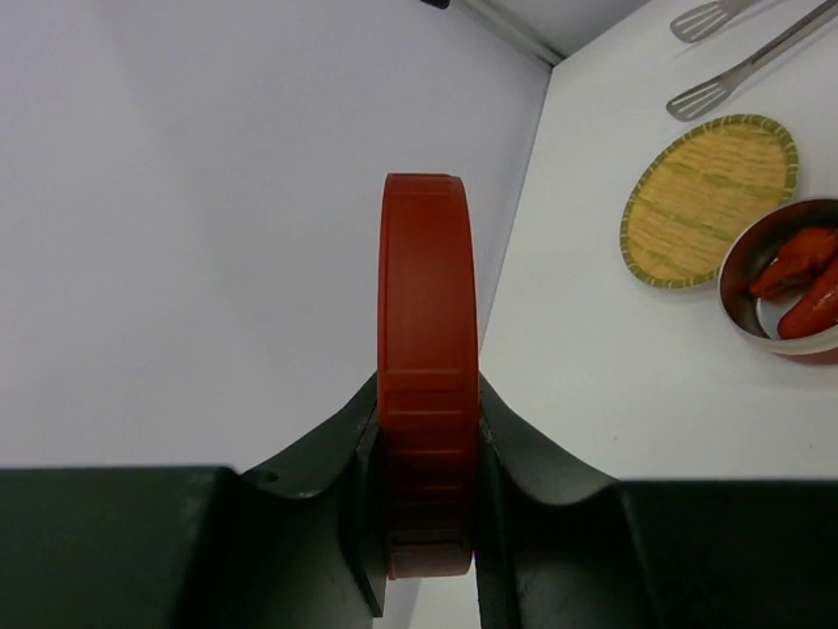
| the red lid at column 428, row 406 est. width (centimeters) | 1.9 |
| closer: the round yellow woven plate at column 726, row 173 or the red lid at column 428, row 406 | red lid |
